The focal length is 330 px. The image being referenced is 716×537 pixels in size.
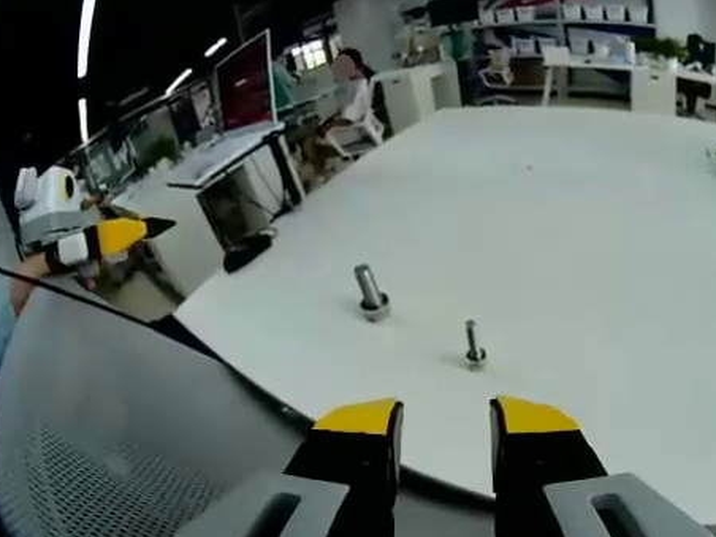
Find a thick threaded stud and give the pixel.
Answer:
(371,292)

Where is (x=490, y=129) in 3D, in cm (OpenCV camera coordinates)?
(37.4, -41.2, 87.1)

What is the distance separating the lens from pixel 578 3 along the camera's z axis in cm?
307.7

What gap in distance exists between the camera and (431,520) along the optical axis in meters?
0.203

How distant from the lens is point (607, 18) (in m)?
2.888

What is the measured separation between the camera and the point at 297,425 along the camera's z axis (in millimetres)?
325

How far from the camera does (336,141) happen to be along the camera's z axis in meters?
2.695

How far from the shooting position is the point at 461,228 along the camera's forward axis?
496 mm

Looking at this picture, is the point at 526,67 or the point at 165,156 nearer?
the point at 165,156

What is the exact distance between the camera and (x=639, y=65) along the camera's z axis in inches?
69.70

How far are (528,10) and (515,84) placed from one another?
1.433 metres

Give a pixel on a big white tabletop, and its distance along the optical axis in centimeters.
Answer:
[613, 236], 36.3 centimeters

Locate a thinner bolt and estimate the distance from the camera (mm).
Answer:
(474, 352), 287 mm

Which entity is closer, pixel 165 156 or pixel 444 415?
pixel 444 415

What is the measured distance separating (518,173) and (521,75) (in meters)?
5.093

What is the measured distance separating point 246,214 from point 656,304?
2697 millimetres

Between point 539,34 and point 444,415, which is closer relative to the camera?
point 444,415

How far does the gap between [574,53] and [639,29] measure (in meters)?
1.210

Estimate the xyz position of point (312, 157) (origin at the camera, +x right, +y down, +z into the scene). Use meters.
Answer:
(-0.431, -0.977, 2.895)

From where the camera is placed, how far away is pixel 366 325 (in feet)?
1.305
